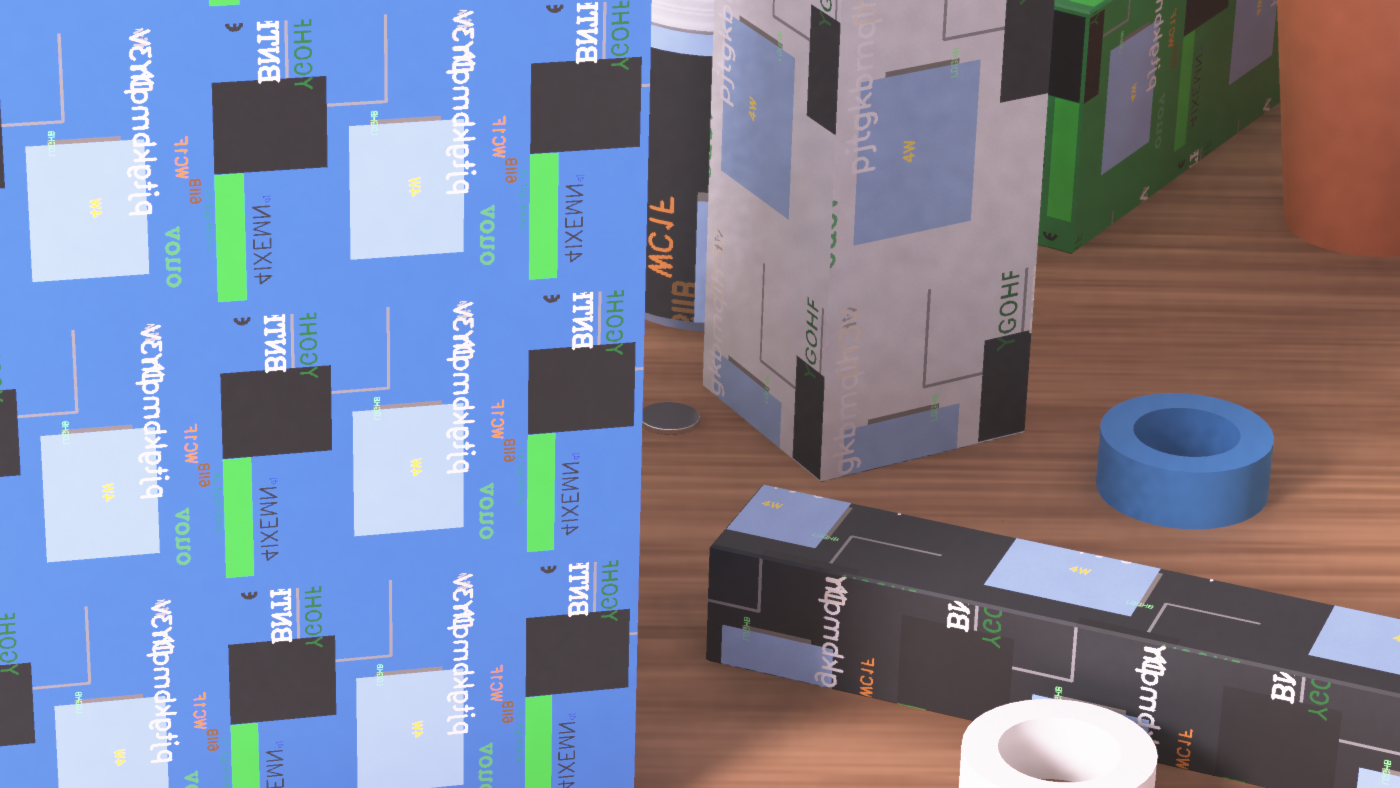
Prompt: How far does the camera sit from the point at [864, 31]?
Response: About 1.16 metres.

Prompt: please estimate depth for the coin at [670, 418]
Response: Its depth is about 1.25 metres.

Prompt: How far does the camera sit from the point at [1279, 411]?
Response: It's roughly 1.27 metres from the lens.

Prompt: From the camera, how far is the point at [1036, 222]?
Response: Depth: 1.22 metres.

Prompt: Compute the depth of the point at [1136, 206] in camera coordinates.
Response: Somewhere near 1.41 metres.

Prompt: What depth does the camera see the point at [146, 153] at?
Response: It's 0.94 metres away.

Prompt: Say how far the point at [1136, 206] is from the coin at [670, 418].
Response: 0.23 metres

